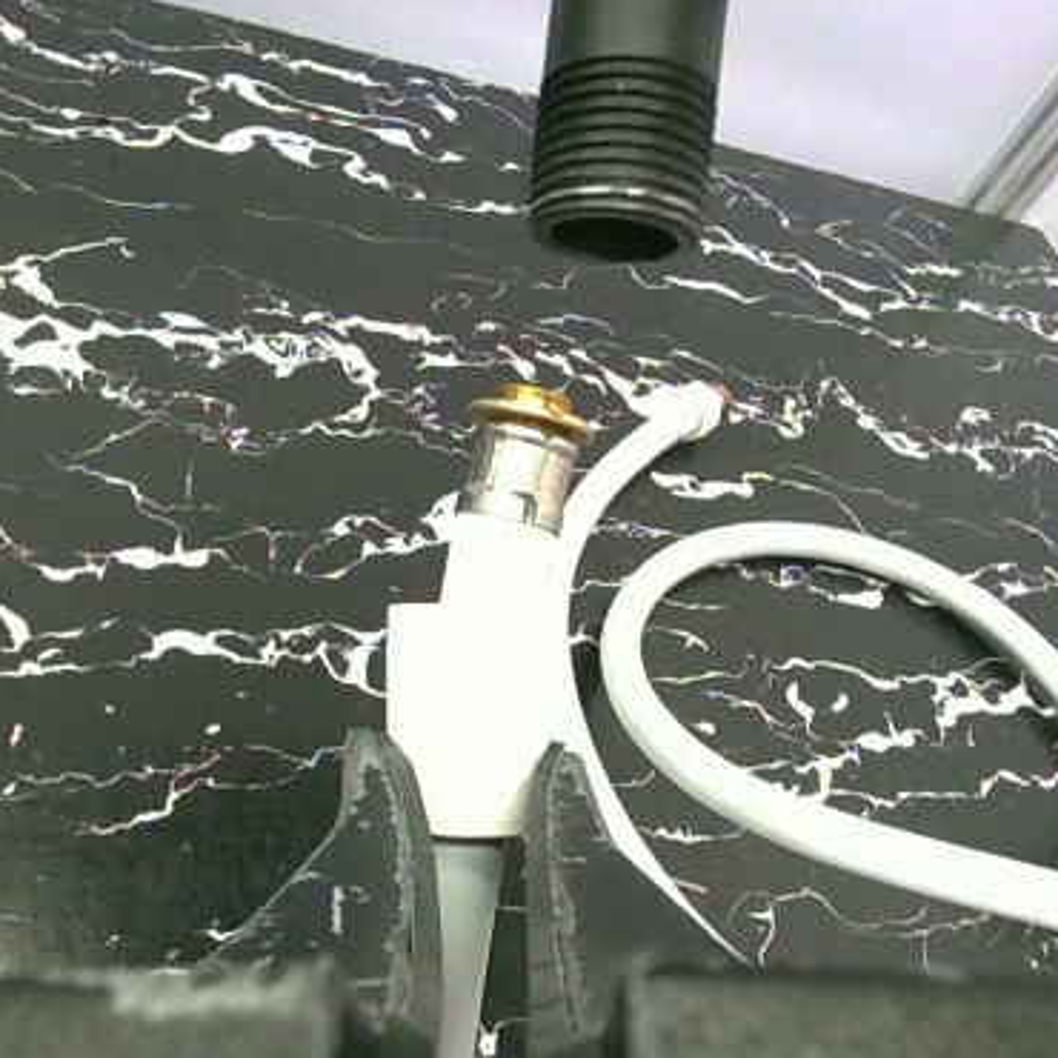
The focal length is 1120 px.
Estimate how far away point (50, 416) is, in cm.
37.6
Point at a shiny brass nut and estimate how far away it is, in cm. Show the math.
Location: (527, 458)
Opposite edges: (506, 518), (539, 388)
Apparent size = √((539 − 506)² + (518 − 388)²) = 134 px
Physical size ≈ 1.6 cm
Distance from the camera = focal length × physical size / apparent size = 1120 × 1.6 / 134 = 13.4 cm
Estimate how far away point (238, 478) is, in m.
0.391
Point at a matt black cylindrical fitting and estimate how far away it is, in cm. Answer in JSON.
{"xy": [627, 95], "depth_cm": 11.8}
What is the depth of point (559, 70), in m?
0.122
